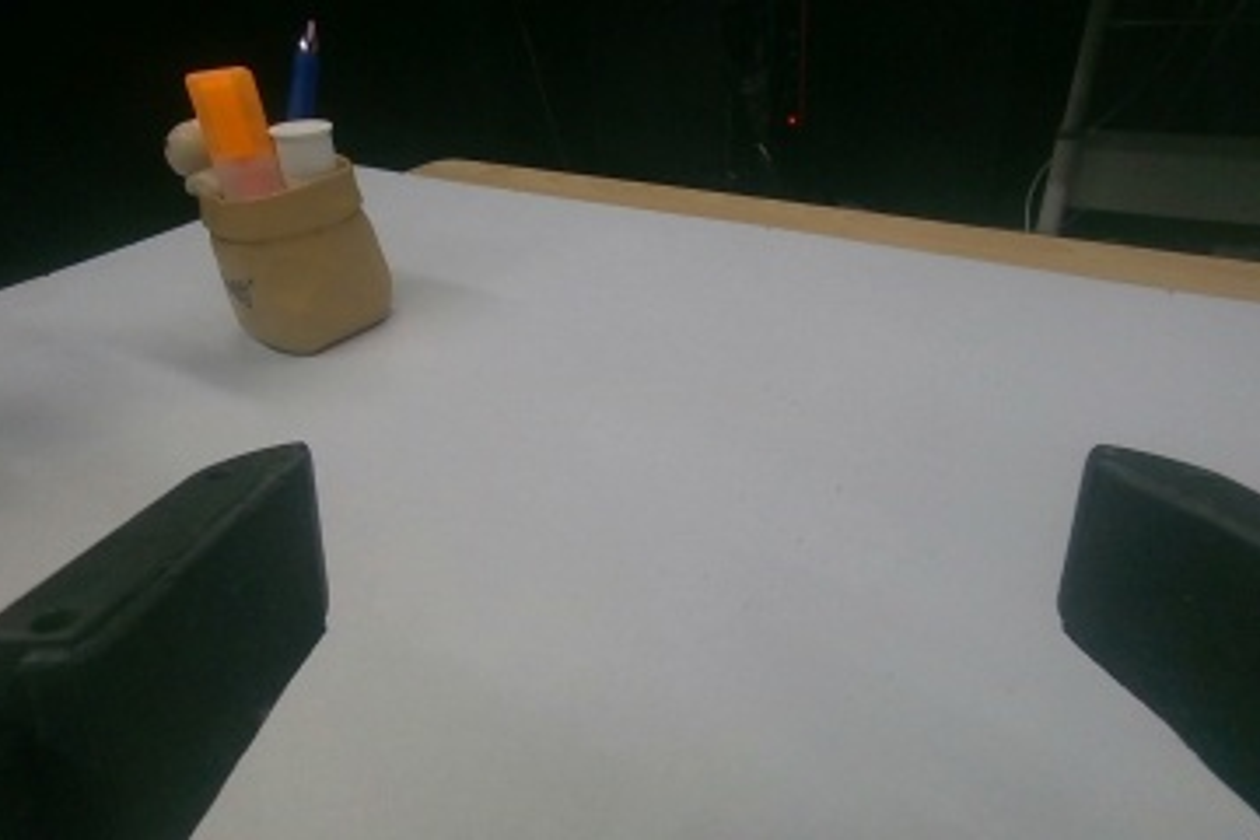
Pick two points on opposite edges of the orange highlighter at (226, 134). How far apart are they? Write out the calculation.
Physical size ≈ 2.7 cm
Opposite edges: (205, 142), (264, 122)
Size in pixels = √((264 - 205)² + (142 - 122)²) = 62 px
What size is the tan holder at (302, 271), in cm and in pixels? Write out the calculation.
Physical size ≈ 7.5 cm
Opposite edges: (224, 286), (377, 235)
Size in pixels = √((377 - 224)² + (286 - 235)²) = 161 px
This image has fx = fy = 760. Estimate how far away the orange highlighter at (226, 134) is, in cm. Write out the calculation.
Distance = focal length · physical size / size in pixels = 760 · 2.7 / 62 = 33.1 cm
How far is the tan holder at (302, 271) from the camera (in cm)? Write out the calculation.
Distance = focal length · physical size / size in pixels = 760 · 7.5 / 161 = 35.4 cm
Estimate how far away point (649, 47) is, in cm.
152.2
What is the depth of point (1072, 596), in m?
0.080
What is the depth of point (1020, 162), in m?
1.641
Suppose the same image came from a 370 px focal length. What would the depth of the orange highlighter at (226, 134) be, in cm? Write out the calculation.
Distance = focal length · physical size / size in pixels = 370 · 2.7 / 62 = 16.1 cm
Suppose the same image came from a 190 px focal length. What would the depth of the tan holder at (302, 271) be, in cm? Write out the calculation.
Distance = focal length · physical size / size in pixels = 190 · 7.5 / 161 = 8.9 cm
